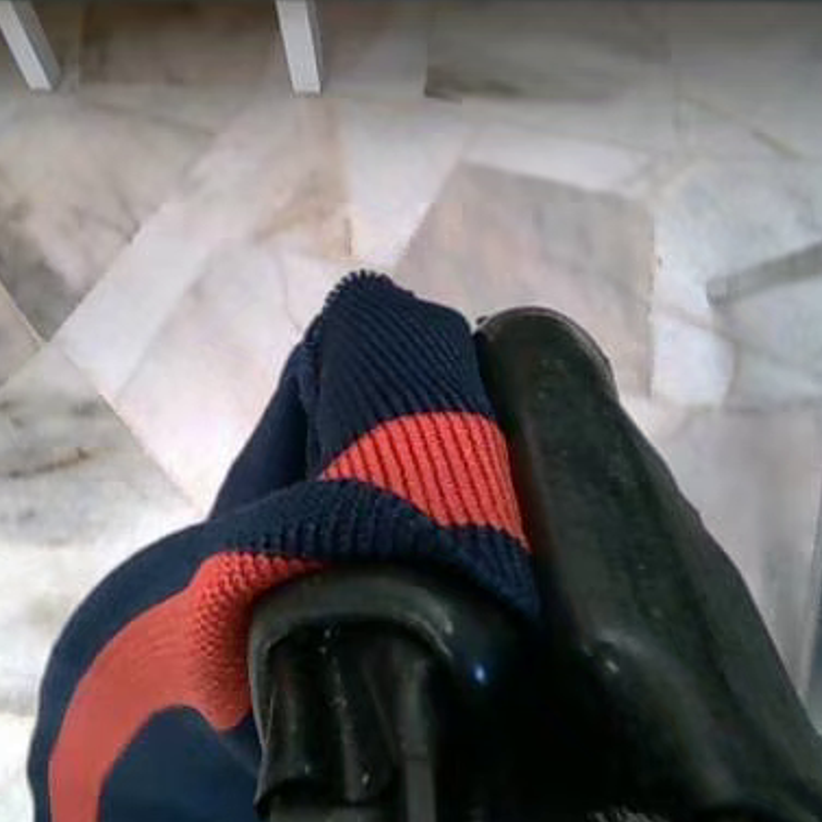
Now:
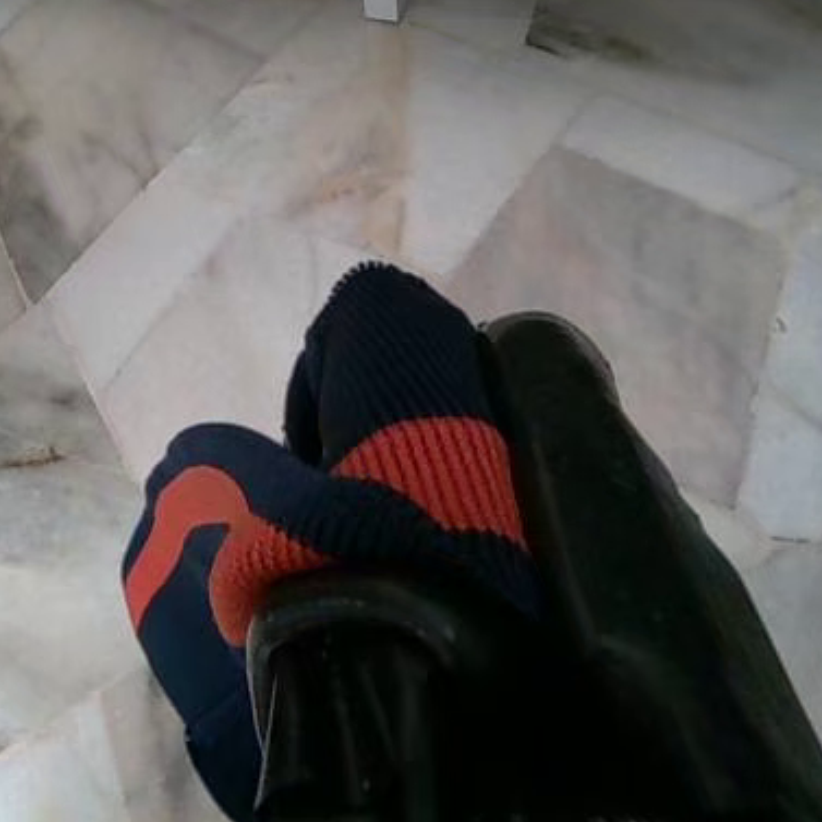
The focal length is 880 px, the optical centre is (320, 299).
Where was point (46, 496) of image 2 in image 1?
[79, 487]
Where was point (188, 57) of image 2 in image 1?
[152, 140]
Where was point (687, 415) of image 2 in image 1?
[600, 335]
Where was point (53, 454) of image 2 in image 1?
[80, 453]
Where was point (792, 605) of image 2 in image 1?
[707, 455]
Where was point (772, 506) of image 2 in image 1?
[679, 388]
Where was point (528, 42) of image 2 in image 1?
[427, 94]
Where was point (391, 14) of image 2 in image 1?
[314, 87]
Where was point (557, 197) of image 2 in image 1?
[469, 198]
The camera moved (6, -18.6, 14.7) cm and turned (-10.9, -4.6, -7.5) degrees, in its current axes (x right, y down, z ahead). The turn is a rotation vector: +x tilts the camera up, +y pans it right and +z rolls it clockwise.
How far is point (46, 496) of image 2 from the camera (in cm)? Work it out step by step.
Same point in image 1: (79, 487)
Lens distortion: small
With the camera's turn undone = (79, 487) rotated by (10.9, 4.6, 7.5) degrees = (146, 288)
Disparity in y = 288 - 496 = -208 px
Pixels from centre = 288 - 299 = -11 px
Depth = (focal length × move down - pixels from centre × move ahead) / disparity = (880 × (-18.6) - (-11) × 14.7) / (-208) = (-16368 - (-161.7)) / (-208) = -16206.3 / (-208) = 77.9 cm
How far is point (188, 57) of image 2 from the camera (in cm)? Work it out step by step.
Same point in image 1: (152, 140)
Lens distortion: small
With the camera's turn undone = (152, 140) rotated by (10.9, 4.6, 7.5) degrees = (251, -55)
Disparity in y = -55 - 57 = -112 px
Pixels from centre = -55 - 299 = -354 px
Depth = (focal length × move down - pixels from centre × move ahead) / disparity = (880 × (-18.6) - (-354) × 14.7) / (-112) = (-16368 - (-5203.8)) / (-112) = -11164.2 / (-112) = 99.7 cm
